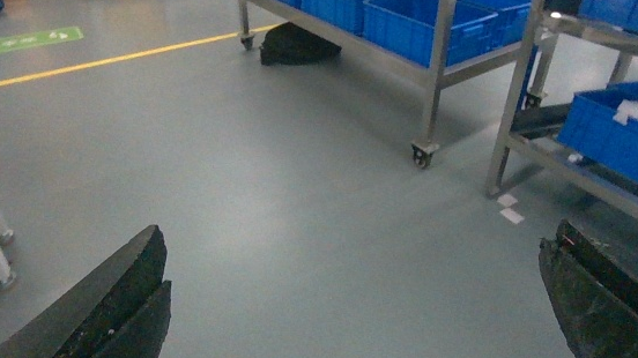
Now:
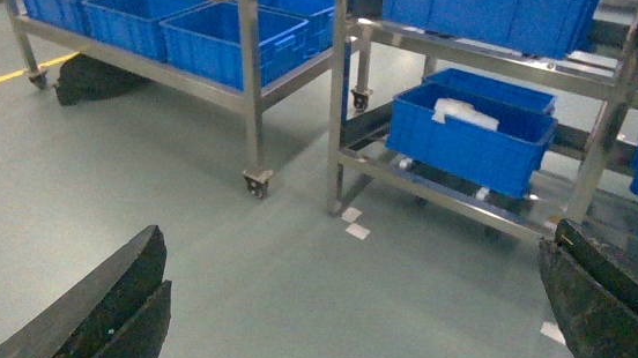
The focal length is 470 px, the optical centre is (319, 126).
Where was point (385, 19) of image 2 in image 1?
[582, 14]
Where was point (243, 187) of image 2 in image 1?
[408, 156]
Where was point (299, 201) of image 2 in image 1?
[458, 178]
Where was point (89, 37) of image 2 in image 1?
[299, 9]
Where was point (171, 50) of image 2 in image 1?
[368, 25]
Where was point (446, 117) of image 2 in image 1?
[629, 119]
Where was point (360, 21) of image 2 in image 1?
[553, 15]
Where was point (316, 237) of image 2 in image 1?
[470, 211]
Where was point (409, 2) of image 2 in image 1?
[611, 1]
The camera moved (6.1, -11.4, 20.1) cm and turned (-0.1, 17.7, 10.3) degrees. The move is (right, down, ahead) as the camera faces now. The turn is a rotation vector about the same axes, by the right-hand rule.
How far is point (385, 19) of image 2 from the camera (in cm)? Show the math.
Match in image 1: (582, 14)
Lens distortion: small
Corrected for the turn = (582, 14) rotated by (0.1, -17.7, -10.3) degrees = (395, -4)
Shift in y = -4 − 19 = -23 px
Pixels from centre = -4 − 126 = -130 px
Depth = (focal length × move down − pixels from centre × move ahead) ÷ shift = (470 × (-11.4) − (-130) × 20.1) ÷ (-23) = (-5358 − (-2613)) ÷ (-23) = -2745 ÷ (-23) = 119.3 cm
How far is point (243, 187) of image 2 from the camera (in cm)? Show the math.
Match in image 1: (408, 156)
Lens distortion: small
Corrected for the turn = (408, 156) rotated by (0.1, -17.7, -10.3) degrees = (266, 152)
Shift in y = 152 − 187 = -35 px
Pixels from centre = 152 − 126 = 26 px
Depth = (focal length × move down − pixels from centre × move ahead) ÷ shift = (470 × (-11.4) − 26 × 20.1) ÷ (-35) = (-5358 − 522.6) ÷ (-35) = -5880.6 ÷ (-35) = 168.0 cm
